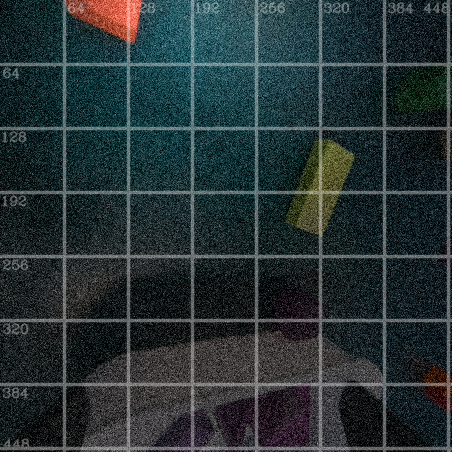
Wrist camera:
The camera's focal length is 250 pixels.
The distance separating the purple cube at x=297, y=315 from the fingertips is 12 cm.
